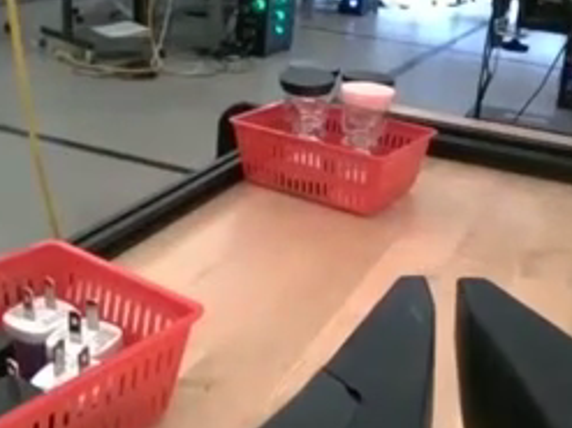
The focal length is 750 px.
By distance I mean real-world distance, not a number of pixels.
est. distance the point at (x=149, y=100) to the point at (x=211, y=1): 1.19 m
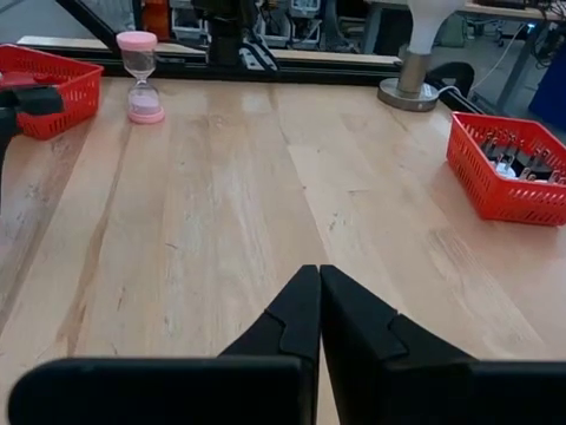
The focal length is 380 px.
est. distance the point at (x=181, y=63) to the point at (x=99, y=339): 0.48 m
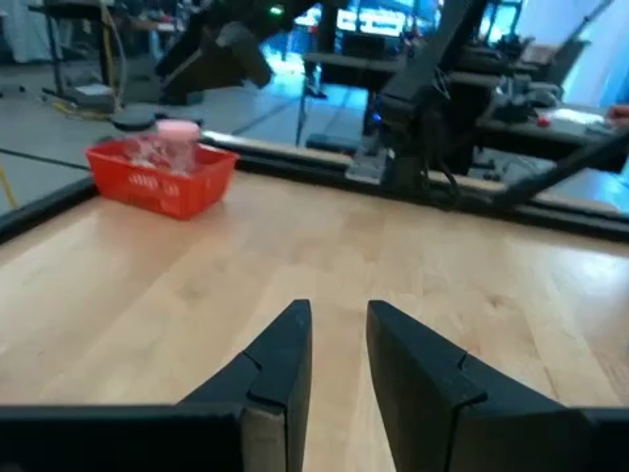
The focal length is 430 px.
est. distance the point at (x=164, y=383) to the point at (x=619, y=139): 0.57 m
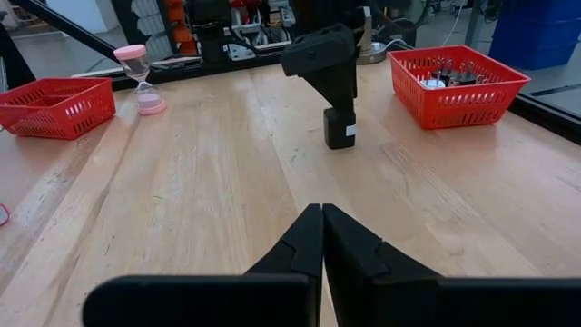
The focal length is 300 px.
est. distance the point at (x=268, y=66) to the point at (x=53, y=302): 0.53 m
